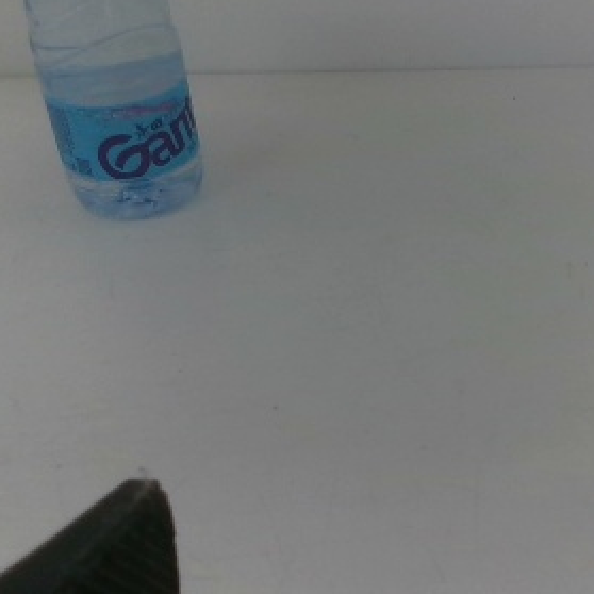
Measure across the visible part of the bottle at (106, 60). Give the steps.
True size ≈ 6.6 cm
Edges: (38, 78), (180, 42)
Size in pixels = √((180 - 38)² + (78 - 42)²) = 146 px
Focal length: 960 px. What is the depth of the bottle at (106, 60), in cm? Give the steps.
Distance = focal length · true size / size in pixels = 960 · 6.6 / 146 = 43.4 cm
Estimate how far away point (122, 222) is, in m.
0.46
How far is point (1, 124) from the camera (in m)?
0.55
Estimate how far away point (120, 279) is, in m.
0.42
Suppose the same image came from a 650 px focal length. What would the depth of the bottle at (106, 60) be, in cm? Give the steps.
Distance = focal length · true size / size in pixels = 650 · 6.6 / 146 = 29.4 cm
